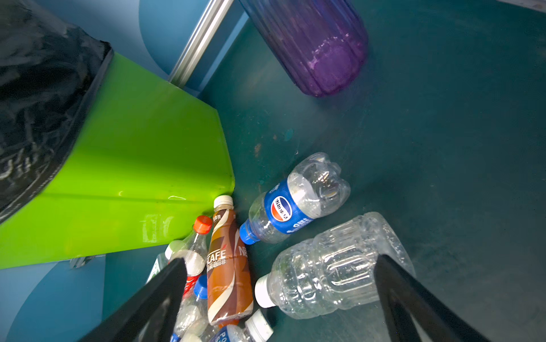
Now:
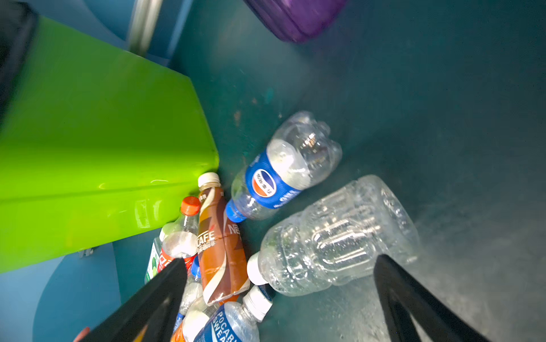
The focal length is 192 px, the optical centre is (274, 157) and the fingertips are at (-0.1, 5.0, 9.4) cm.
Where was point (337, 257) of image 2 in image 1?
[343, 279]
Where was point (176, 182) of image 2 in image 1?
[191, 200]
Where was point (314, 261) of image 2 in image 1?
[323, 282]
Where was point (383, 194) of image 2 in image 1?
[385, 230]
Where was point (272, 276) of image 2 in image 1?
[282, 296]
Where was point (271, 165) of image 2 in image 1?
[290, 193]
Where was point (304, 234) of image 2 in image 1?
[314, 257]
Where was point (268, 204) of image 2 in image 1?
[282, 228]
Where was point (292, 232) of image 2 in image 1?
[303, 255]
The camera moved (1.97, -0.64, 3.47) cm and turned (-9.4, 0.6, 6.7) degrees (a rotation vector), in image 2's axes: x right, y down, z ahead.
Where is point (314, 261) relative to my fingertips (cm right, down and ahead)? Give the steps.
Same point in image 1: (323, 282)
Lens distortion: small
Corrected for the turn = (323, 282) rotated by (9.4, -0.6, -6.7) degrees = (328, 235)
Shift in y = 235 - 261 = -26 px
Pixels from centre = 235 - 157 = 78 px
Depth = (focal length · move down - pixels from centre · move ahead) / shift = (192 · (-0.64) - 78 · 3.47) / (-26) = (-122.88 - 270.66) / (-26) = -393.54 / (-26) = 15.1 cm
Right of the camera ≈ 3.2 cm
Down from the camera ≈ 7.6 cm
From the fingertips = (right, down, depth) - fingertips = (3.2, 7.6, 15.1) - (-0.1, 5.0, 9.4) = (3.3, 2.6, 5.7) cm
Would closing now pinch that exact spot? no
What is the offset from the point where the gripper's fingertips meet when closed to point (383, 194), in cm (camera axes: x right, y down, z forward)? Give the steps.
Same point in image 1: (385, 230)
Lens distortion: small, but non-square pixels can throw off triangulation
Depth by eye ≈ 13.4 cm
Right of the camera ≈ 7.6 cm
Down from the camera ≈ 2.4 cm
From the fingertips = (right, down, depth) - fingertips = (7.6, 2.4, 13.4) - (-0.1, 5.0, 9.4) = (7.7, -2.6, 4.0) cm
Would closing now pinch that exact spot? no
